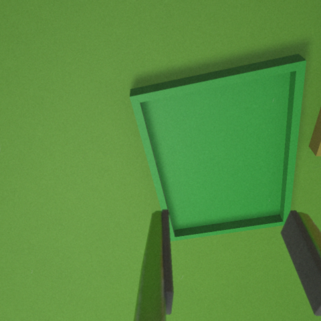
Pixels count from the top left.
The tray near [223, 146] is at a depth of 233 millimetres.
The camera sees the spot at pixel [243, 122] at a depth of 221 millimetres.
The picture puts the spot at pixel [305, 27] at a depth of 185 millimetres.
